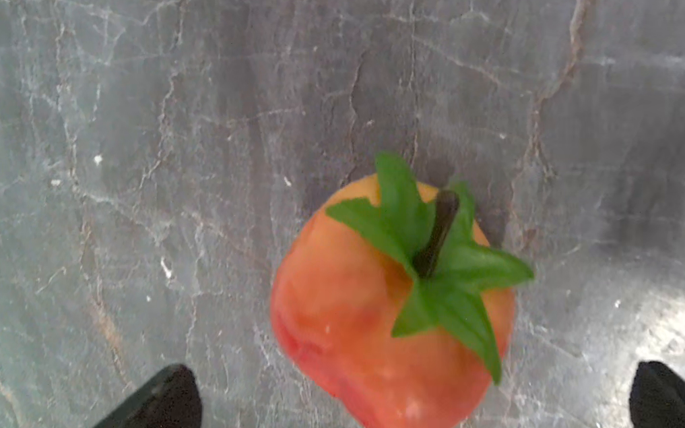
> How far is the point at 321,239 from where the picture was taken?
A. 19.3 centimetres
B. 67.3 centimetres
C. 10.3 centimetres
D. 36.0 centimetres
C
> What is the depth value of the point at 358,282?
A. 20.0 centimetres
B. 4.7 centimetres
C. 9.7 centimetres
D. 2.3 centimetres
C
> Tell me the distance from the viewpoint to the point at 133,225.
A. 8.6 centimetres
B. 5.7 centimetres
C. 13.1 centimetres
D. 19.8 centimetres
D
